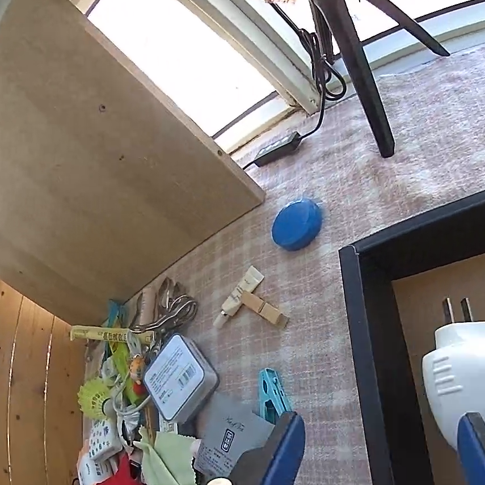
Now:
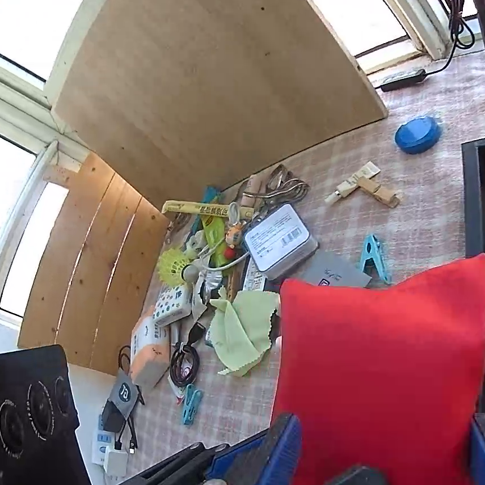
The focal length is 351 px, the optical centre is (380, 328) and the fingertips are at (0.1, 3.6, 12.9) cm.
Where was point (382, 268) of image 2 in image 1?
[283, 410]
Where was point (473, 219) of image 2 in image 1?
[362, 355]
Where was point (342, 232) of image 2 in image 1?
[237, 361]
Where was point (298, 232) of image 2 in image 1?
[193, 371]
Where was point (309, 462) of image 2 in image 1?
out of view
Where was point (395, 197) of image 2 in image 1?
[281, 316]
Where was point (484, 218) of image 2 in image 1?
[375, 351]
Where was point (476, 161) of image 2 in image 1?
[357, 275]
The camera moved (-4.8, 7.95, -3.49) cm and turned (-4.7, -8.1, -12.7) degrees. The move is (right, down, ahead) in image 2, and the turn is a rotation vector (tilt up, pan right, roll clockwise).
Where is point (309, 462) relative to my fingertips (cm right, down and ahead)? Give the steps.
Match in image 1: out of view, so can't triangulate
Depth ≈ 12.5 cm
Right of the camera ≈ -2.7 cm
Down from the camera ≈ 5.1 cm
Offset = (right, down, depth) - fingertips = (-2.7, 5.1, 12.5) - (0.1, 3.6, 12.9) = (-2.8, 1.5, -0.4) cm
If I closed now, would that point be between the fingertips? maybe
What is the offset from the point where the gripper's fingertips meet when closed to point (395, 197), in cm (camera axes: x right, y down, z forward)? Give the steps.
Match in image 1: (281, 316)
Lens distortion: too large to triangulate
Depth ≈ 31.7 cm
Right of the camera ≈ 1.4 cm
Down from the camera ≈ -12.5 cm
Offset = (right, down, depth) - fingertips = (1.4, -12.5, 31.7) - (0.1, 3.6, 12.9) = (1.3, -16.1, 18.8) cm
If I closed now, would that point be between the fingertips? no
